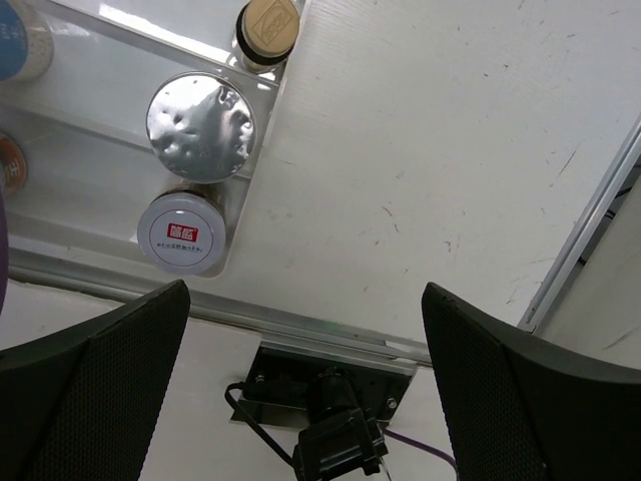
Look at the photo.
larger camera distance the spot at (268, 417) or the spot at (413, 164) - the spot at (268, 417)
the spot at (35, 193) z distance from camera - 34.2 centimetres
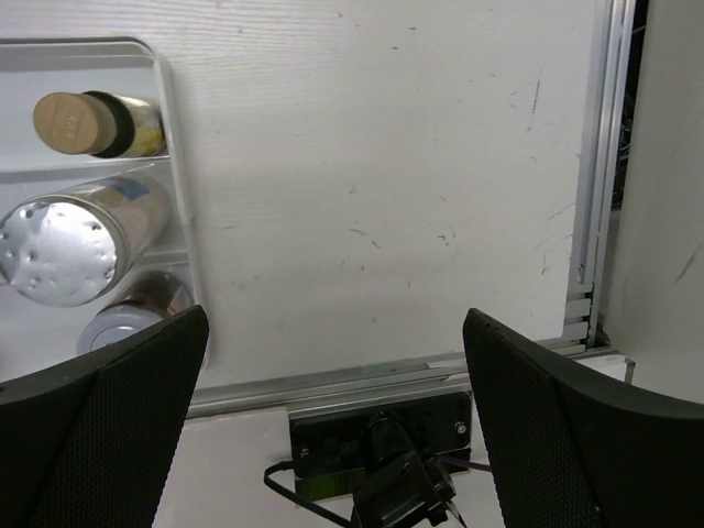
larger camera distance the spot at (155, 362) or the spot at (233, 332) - the spot at (233, 332)
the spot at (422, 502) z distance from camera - 32.3 centimetres
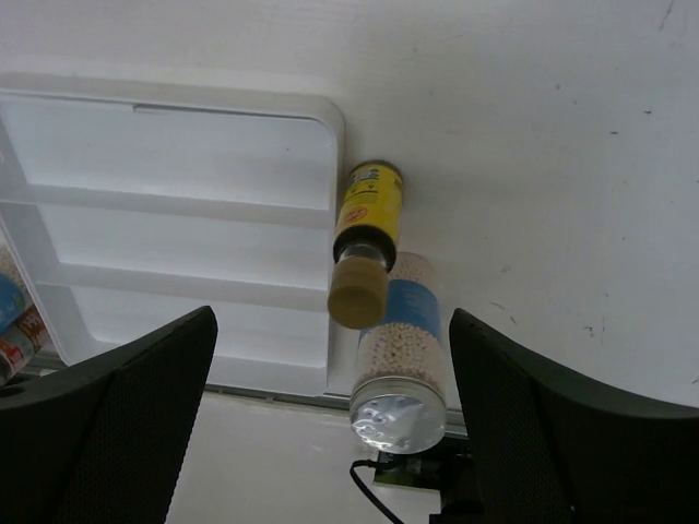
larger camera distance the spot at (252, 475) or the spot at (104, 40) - the spot at (252, 475)
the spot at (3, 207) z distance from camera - 33.3 centimetres
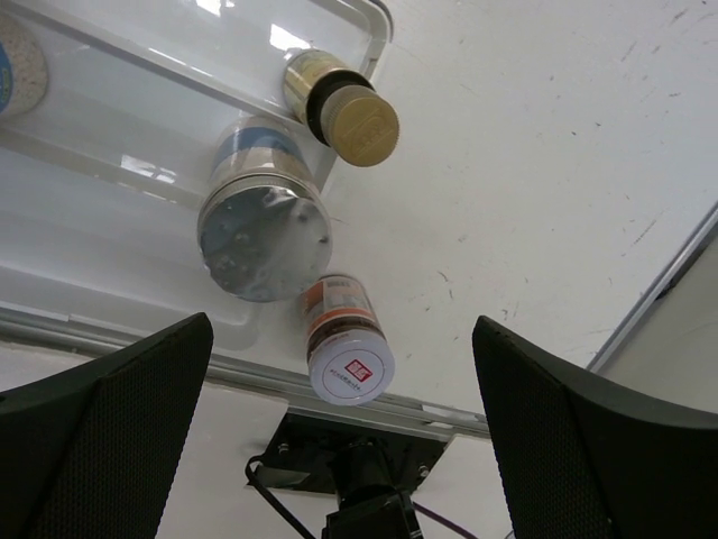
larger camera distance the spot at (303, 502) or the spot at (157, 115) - the spot at (303, 502)
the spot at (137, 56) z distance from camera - 26.9 centimetres
